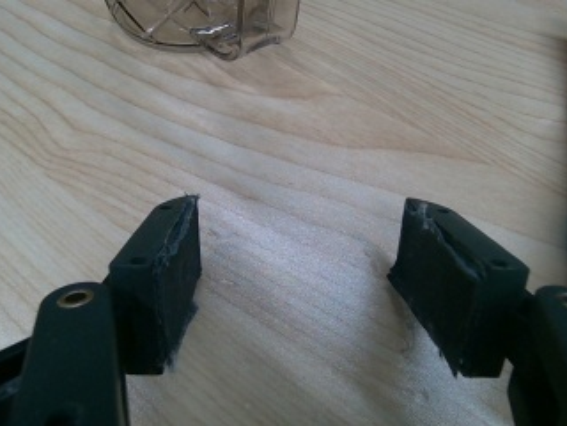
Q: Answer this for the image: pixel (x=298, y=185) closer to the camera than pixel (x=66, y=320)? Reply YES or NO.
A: NO
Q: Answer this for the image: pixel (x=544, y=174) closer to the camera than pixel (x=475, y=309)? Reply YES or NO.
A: NO
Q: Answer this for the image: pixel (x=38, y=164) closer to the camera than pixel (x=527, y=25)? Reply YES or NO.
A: YES
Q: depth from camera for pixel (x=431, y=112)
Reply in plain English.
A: It's roughly 14.0 centimetres from the lens.
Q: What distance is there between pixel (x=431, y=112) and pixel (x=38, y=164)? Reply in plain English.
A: Looks like 13.6 centimetres.
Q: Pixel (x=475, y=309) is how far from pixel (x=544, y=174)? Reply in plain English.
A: Looks like 8.4 centimetres.
